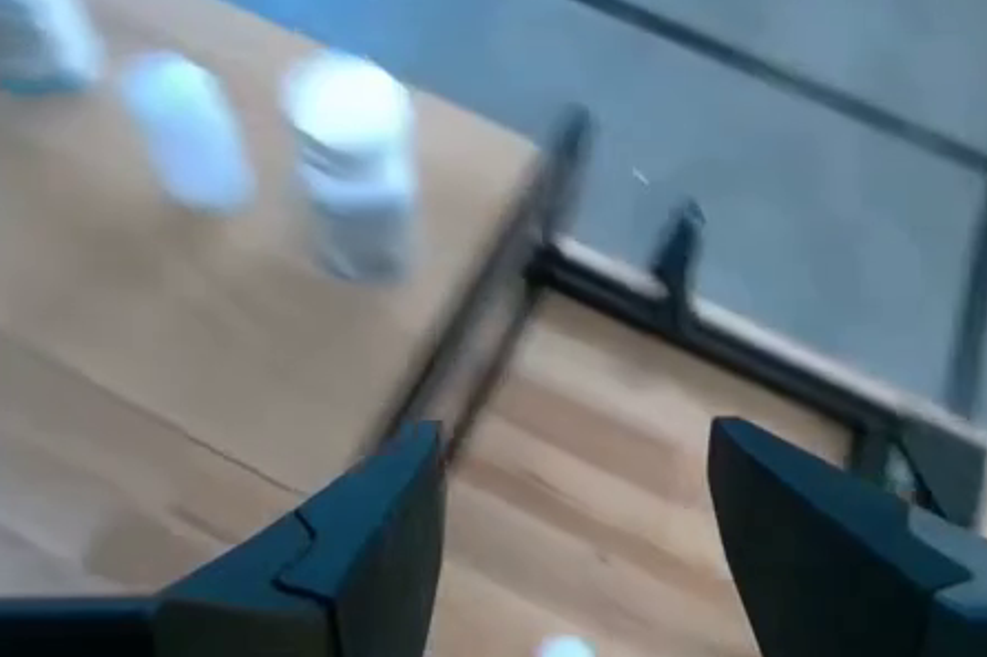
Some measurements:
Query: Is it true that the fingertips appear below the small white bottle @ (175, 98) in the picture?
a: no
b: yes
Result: b
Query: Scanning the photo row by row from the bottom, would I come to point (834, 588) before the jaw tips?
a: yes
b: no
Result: a
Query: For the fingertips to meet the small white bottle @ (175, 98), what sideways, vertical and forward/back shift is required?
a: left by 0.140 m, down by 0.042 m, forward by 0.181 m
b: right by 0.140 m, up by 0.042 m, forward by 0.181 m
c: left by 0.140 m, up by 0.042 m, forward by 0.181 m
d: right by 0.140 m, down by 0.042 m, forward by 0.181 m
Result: c
